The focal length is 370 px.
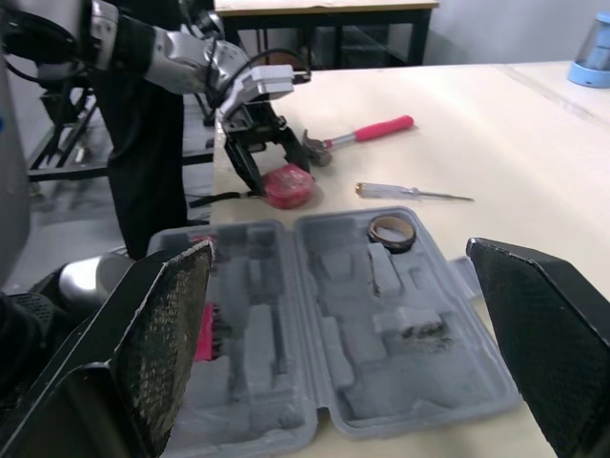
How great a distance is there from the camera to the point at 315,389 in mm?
234

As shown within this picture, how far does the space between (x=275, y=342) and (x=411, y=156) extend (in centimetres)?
31.6

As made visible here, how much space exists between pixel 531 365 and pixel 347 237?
276 millimetres

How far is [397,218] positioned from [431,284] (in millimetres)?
75

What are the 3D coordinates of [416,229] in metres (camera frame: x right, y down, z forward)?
(0.104, 0.001, 0.350)

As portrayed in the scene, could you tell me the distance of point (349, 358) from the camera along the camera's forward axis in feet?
0.839

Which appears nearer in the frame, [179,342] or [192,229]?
[179,342]

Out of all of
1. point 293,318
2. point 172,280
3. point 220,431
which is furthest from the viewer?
point 293,318

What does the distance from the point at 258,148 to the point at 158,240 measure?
0.543ft

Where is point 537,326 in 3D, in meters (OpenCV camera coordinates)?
(0.045, 0.019, 0.071)

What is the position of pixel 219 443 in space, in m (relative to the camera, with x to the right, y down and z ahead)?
(-0.050, 0.124, 0.215)

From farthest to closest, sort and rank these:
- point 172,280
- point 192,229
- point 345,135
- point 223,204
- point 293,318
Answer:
1. point 345,135
2. point 223,204
3. point 192,229
4. point 293,318
5. point 172,280

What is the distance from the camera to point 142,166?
0.849 m

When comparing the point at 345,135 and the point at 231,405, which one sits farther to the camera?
the point at 345,135

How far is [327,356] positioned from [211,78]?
1.047 feet

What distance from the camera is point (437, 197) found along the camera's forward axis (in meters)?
0.408

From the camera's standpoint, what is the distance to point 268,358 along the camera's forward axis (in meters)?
0.251

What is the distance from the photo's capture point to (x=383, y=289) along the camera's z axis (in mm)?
295

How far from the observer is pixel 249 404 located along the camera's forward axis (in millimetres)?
231

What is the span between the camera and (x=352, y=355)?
0.257m

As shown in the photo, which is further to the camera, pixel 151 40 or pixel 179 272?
pixel 151 40

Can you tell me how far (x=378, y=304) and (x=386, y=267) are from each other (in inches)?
1.40

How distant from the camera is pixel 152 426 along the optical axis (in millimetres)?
63
